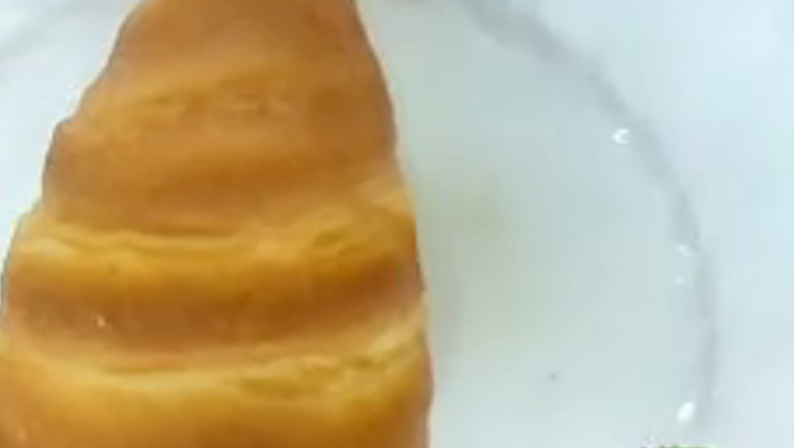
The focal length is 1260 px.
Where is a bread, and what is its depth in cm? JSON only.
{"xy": [201, 330], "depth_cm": 16.7}
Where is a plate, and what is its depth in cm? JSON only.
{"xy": [697, 75], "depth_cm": 18.5}
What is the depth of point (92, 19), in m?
0.193
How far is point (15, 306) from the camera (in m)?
0.181
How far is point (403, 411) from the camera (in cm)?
17.6
